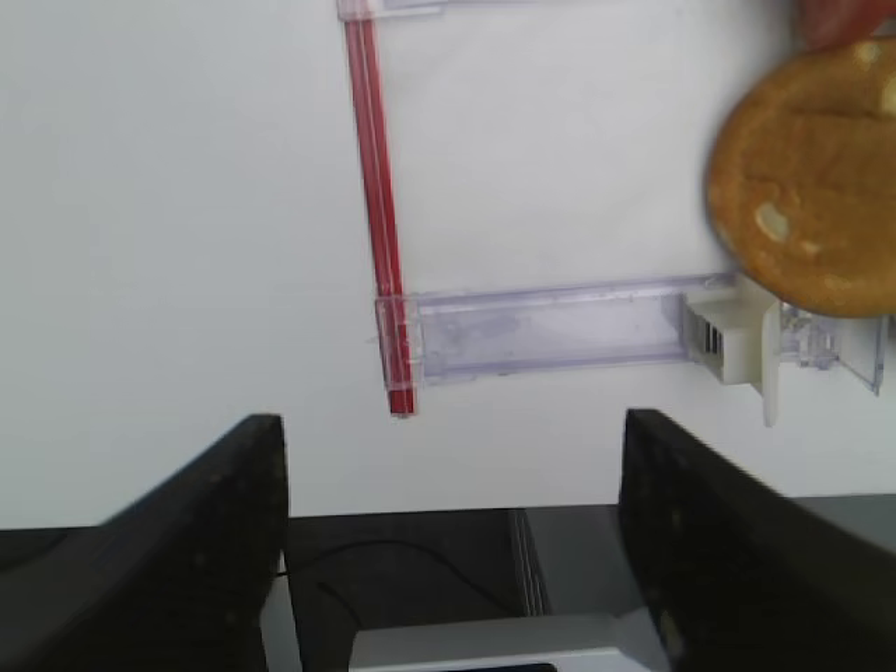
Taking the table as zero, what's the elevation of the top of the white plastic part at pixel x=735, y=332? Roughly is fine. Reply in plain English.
It reaches 2 inches.
